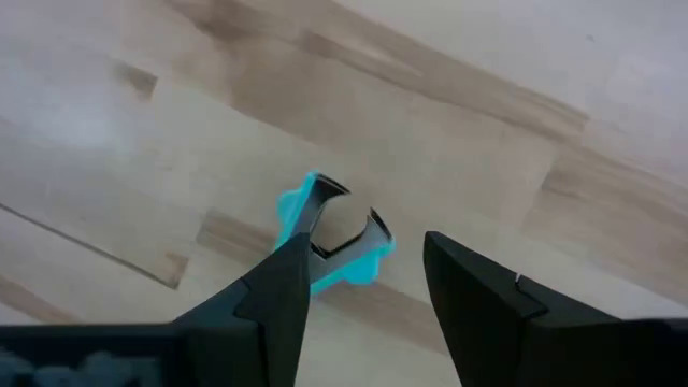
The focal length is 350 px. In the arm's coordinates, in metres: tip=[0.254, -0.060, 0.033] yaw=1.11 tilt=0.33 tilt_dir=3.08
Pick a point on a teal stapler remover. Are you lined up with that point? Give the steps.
Teal stapler remover: at (352, 254)
Going straight down, the gripper lands at: (378, 237)
Offset right in the image ≈ -0.011 m
Offset up in the image ≈ -0.008 m
Image right, in the arm's axes = (cos(yaw), sin(yaw)) = (cos(1.11), sin(1.11)) = (0.445, 0.896)
Image up, in the arm's axes = (-sin(yaw), cos(yaw)) = (-0.896, 0.445)
Move = offset right * image right + offset up * image up = -0.011 * (0.445, 0.896) + (-0.008) * (-0.896, 0.445) = (0.002, -0.013) m
Target = tip + move = (0.254, -0.060) + (0.002, -0.013) = (0.256, -0.073) m
Length of the move = sqrt(0.002^2 + (-0.013)^2) = 0.013 m
Lined up (within 0.02 m)? 0.013 < 0.02, so yes
